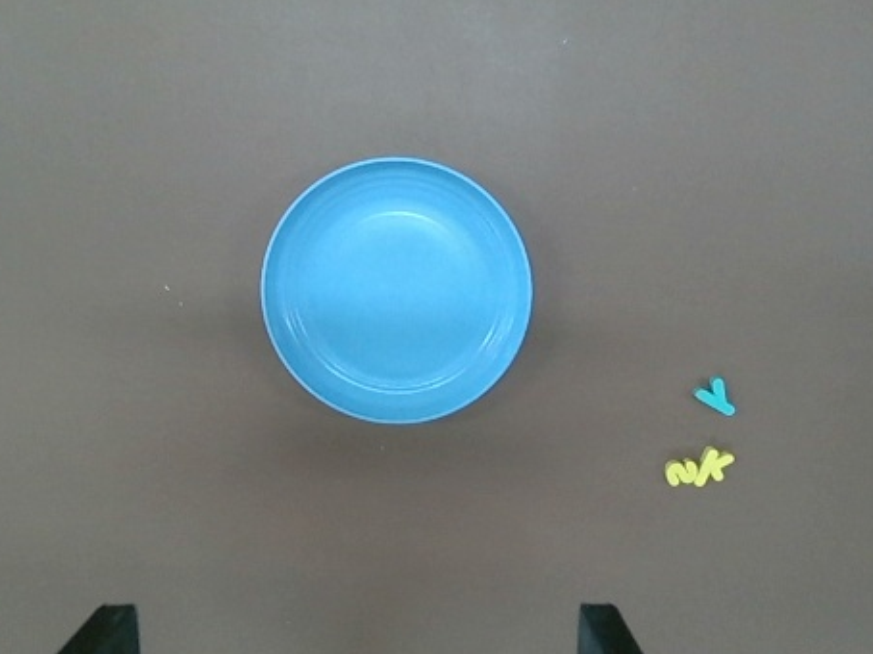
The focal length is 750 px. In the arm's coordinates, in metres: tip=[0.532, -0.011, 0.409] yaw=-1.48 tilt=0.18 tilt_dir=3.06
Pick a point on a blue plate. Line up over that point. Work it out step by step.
Blue plate: at (395, 287)
Where the gripper would land: (410, 278)
Error right in the picture ≈ -0.012 m
Error up in the picture ≈ -0.007 m
Picture right, in the arm's axes = (cos(yaw), sin(yaw)) = (cos(-1.48), sin(-1.48)) = (0.091, -0.996)
Picture up, in the arm's axes = (-sin(yaw), cos(yaw)) = (0.996, 0.091)
Move = error right · picture right + error up · picture up = -0.012 · (0.091, -0.996) + (-0.007) · (0.996, 0.091) = (-0.008, 0.011) m
Target = tip + move = (0.532, -0.011) + (-0.008, 0.011) = (0.524, 0.000) m
Length of the move = √((-0.008)² + 0.011²) = 0.014 m
Lined up before the move (within 0.02 m)? 0.014 < 0.02, so yes
